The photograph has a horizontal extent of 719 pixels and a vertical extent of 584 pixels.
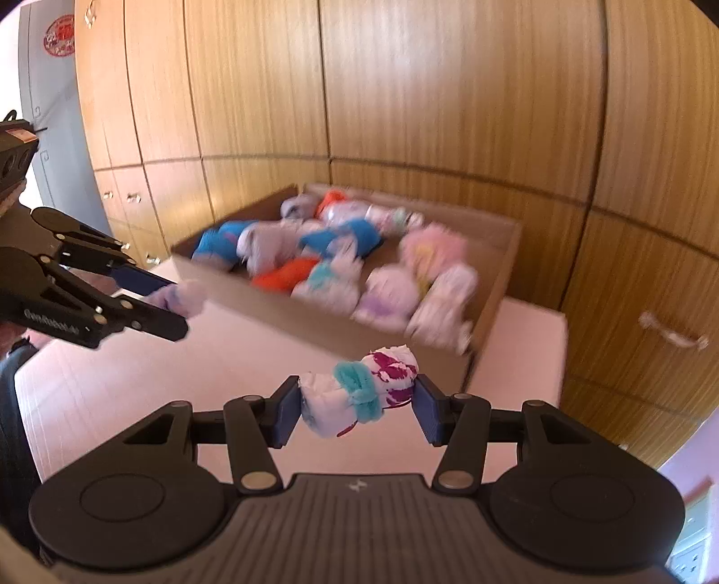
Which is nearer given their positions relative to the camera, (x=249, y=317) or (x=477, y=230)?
(x=249, y=317)

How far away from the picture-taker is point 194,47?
1.266 feet

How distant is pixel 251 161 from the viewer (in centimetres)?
47.2

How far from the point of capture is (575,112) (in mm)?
218

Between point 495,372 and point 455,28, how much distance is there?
313mm

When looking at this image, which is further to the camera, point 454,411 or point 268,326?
point 268,326

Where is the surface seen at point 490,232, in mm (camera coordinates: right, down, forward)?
(135, -78, 330)

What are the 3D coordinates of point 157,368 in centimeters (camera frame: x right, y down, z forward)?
(-16.4, 5.0, 22.5)

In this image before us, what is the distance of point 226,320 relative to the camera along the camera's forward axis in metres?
0.27

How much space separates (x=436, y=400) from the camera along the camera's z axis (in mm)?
98

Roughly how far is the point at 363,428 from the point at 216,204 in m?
0.56

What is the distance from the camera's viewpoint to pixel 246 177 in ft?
1.63

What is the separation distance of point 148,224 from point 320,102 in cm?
75.8

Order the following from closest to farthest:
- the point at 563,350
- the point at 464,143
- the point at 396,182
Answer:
the point at 563,350 < the point at 464,143 < the point at 396,182

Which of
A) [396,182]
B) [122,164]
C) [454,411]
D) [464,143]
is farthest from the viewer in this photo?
[122,164]

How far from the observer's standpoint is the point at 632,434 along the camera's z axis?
350 millimetres

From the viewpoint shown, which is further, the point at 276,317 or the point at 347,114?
the point at 347,114

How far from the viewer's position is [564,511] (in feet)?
0.14

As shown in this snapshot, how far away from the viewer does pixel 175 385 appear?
21.3cm

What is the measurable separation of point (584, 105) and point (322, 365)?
319mm

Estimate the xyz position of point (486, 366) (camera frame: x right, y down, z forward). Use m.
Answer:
(0.087, 0.043, 0.221)

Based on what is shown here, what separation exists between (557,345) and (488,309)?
0.09 m

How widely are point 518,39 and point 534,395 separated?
0.996 ft
